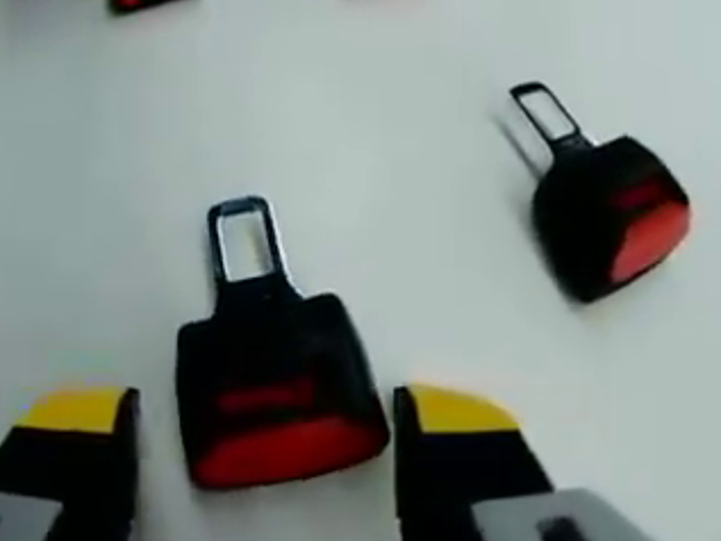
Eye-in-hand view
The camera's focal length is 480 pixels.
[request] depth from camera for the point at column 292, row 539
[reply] approx. 12.0 cm
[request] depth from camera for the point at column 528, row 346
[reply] approx. 14.9 cm
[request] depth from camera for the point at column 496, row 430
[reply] approx. 9.3 cm
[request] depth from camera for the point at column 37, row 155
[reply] approx. 16.7 cm
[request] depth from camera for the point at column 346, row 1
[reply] approx. 21.9 cm
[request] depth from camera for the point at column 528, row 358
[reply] approx. 14.7 cm
